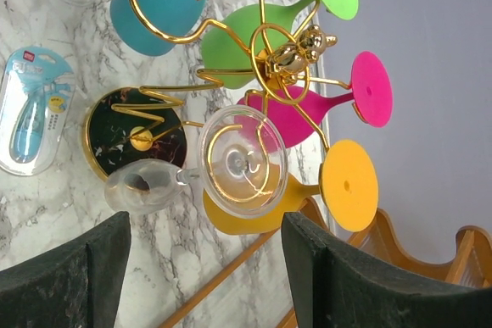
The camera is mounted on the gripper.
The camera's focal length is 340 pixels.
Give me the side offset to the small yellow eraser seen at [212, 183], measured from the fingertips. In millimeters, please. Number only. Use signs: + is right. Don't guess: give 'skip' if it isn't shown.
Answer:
skip
